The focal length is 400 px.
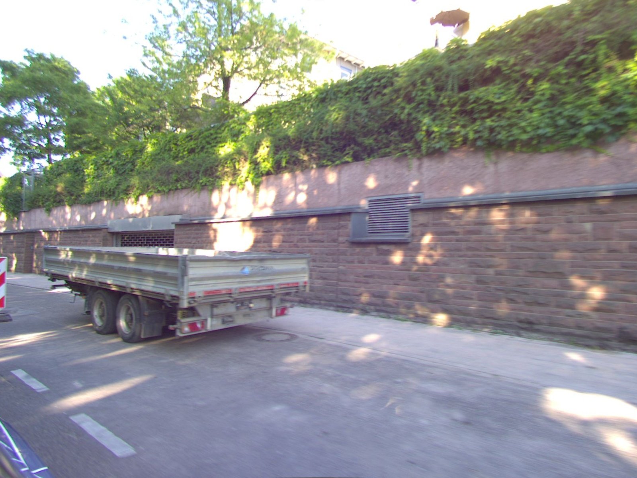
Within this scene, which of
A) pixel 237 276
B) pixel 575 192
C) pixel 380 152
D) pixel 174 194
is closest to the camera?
pixel 237 276

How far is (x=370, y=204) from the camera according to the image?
972 centimetres

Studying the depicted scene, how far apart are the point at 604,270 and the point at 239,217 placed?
884 cm

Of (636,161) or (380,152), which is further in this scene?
(380,152)

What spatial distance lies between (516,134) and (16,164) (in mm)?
31103

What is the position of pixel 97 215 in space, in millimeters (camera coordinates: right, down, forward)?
(-10464, -1090, 18947)

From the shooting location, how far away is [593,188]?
667cm

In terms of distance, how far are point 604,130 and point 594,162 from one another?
53 centimetres

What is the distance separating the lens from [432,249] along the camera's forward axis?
7939mm

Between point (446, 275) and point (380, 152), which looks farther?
point (380, 152)

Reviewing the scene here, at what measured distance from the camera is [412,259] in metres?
8.18

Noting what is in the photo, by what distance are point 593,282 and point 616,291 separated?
1.04 ft

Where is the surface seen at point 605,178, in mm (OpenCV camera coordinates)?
(4825, -984, 6631)

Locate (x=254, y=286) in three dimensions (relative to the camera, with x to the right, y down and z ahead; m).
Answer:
(-0.97, 0.69, 5.99)

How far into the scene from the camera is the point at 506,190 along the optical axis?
7.69m

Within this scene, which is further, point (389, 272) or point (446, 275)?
point (389, 272)

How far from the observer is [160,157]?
52.6ft

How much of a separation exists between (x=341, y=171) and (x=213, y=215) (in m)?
5.42

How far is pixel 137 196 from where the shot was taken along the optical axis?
55.2 feet

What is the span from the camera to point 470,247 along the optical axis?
293 inches

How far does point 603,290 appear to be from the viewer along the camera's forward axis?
19.7ft

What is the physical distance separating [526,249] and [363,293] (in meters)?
3.45

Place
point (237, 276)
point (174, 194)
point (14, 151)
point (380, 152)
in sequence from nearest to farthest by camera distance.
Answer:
point (237, 276) → point (380, 152) → point (174, 194) → point (14, 151)
